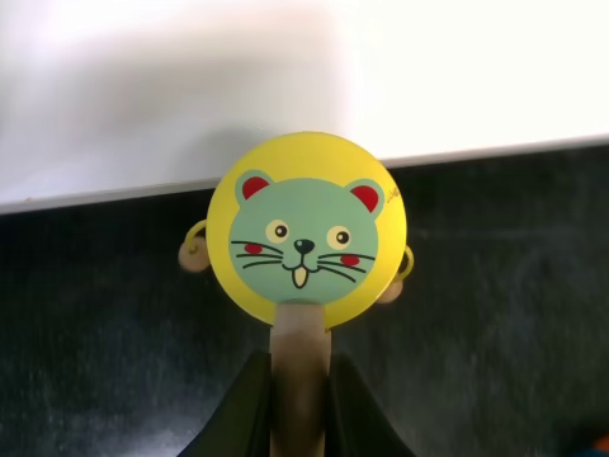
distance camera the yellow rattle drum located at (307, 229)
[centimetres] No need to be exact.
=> 10 centimetres
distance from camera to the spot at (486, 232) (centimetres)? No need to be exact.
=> 29 centimetres
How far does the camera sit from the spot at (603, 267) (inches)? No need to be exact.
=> 12 inches
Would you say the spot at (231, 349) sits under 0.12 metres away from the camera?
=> no
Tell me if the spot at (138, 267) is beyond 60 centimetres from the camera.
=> no
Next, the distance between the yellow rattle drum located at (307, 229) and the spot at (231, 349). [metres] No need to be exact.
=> 0.16 metres
